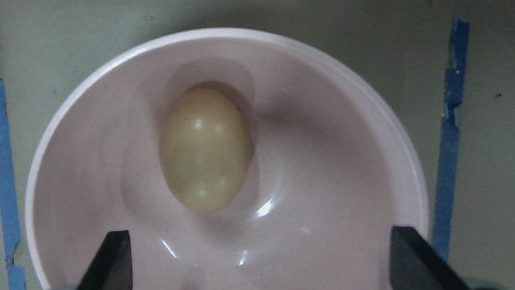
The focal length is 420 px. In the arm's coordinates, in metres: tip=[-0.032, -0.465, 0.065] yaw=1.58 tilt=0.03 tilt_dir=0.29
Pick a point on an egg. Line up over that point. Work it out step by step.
Egg: at (206, 146)
Going straight down, the gripper lands at: (248, 183)
Offset right in the image: about -0.020 m
Offset up in the image: about 0.028 m
Image right, in the arm's axes = (cos(yaw), sin(yaw)) = (cos(1.58), sin(1.58)) = (-0.009, 1.000)
Image up, in the arm's axes = (-sin(yaw), cos(yaw)) = (-1.000, -0.009)
Move = offset right * image right + offset up * image up = -0.020 * (-0.009, 1.000) + 0.028 * (-1.000, -0.009) = (-0.028, -0.020) m
Target = tip + move = (-0.032, -0.465) + (-0.028, -0.020) = (-0.060, -0.485) m
Length of the move = sqrt((-0.028)^2 + (-0.020)^2) = 0.034 m
Already lined up (within 0.02 m)? 0.034 >= 0.02, so no
